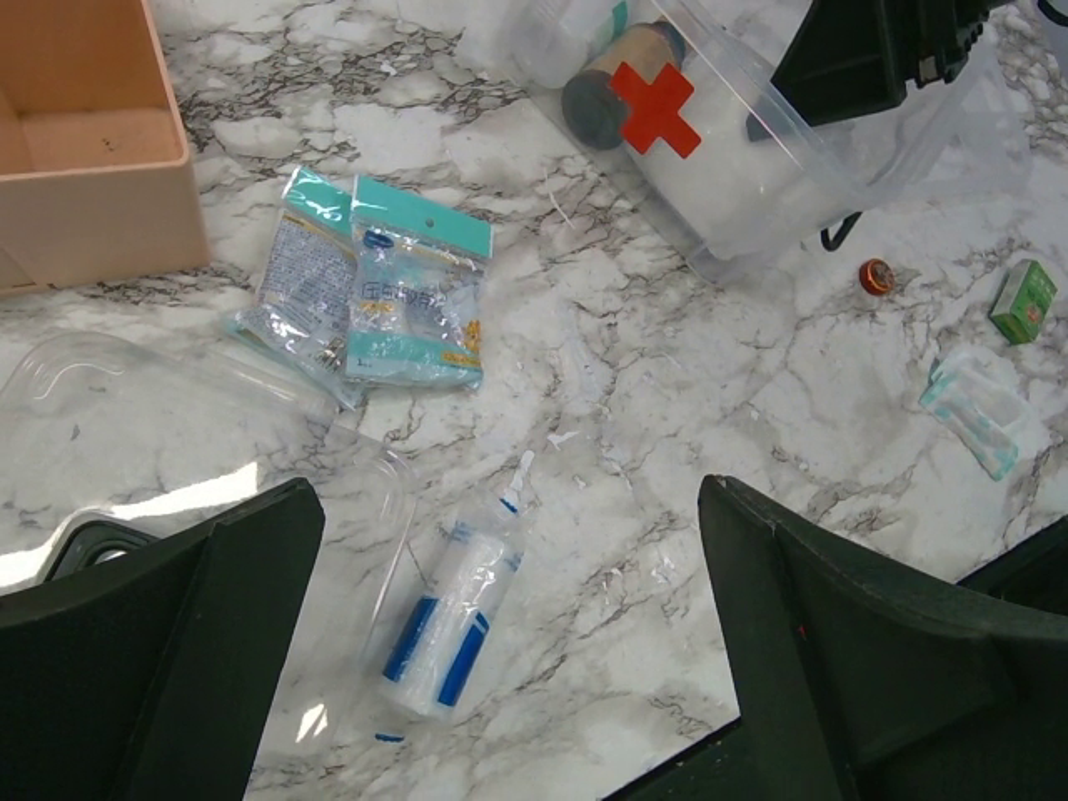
Looking at the white bottle at pixel (439,643) and the teal-topped packet at pixel (424,251), what sits nearer the lens is the white bottle.
Between the green box and the red cross, the one that lies farther from the camera is the green box.
